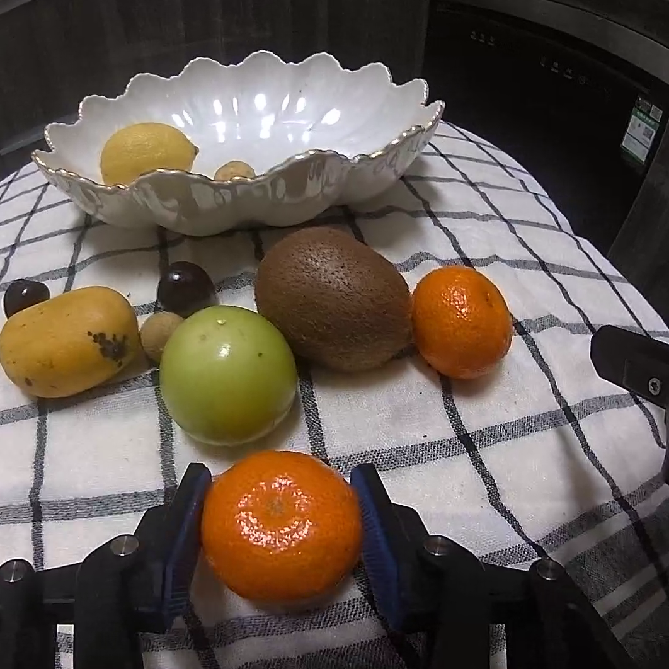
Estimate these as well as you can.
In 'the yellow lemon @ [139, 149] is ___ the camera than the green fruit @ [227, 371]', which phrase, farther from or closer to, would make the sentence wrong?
Closer to
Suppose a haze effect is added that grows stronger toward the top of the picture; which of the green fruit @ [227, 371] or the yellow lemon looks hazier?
The yellow lemon
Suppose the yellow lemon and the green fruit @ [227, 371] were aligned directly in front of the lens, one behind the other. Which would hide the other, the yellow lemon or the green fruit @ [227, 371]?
The green fruit
